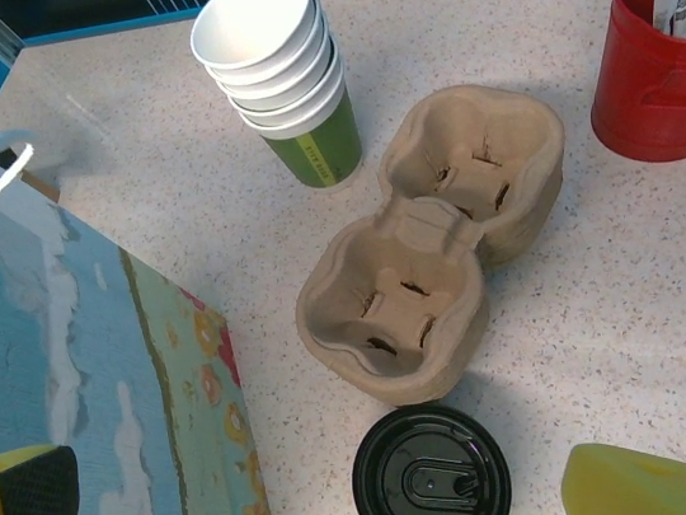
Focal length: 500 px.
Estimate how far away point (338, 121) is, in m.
0.39
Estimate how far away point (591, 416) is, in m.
0.32
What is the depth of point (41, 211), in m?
0.25
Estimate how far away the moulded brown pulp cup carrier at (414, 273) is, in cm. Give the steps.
Actual span ~ 21.5 cm
Edges: (353, 384), (515, 91)
Span in pixels = sqrt((515 - 353)**2 + (384 - 91)**2) = 335 px
Depth = focal length * actual span / span in pixels = 500 * 21.5 / 335 = 32.1 cm
